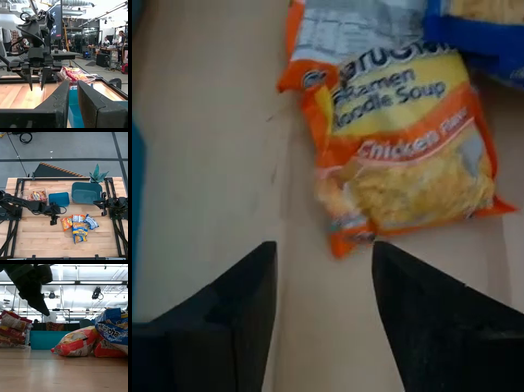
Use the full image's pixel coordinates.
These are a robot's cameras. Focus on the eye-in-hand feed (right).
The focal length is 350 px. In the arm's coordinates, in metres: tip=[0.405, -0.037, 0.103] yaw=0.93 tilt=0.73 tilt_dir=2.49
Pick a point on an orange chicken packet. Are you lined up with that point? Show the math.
Orange chicken packet: pixel (400, 153)
Where the gripper would land if it went straight down: (315, 298)
Offset right in the image: about 0.042 m
Offset up in the image: about 0.066 m
Image right, in the arm's axes = (cos(yaw), sin(yaw)) = (cos(0.93), sin(0.93)) = (0.598, 0.802)
Image up, in the arm's axes = (-sin(yaw), cos(yaw)) = (-0.802, 0.598)
Move = offset right * image right + offset up * image up = 0.042 * (0.598, 0.802) + 0.066 * (-0.802, 0.598) = (-0.028, 0.073) m
Target = tip + move = (0.405, -0.037) + (-0.028, 0.073) = (0.377, 0.036) m
Distance to move = sqrt((-0.028)^2 + 0.073^2) = 0.078 m
Lined up (within 0.02 m)? 0.078 >= 0.02, so no
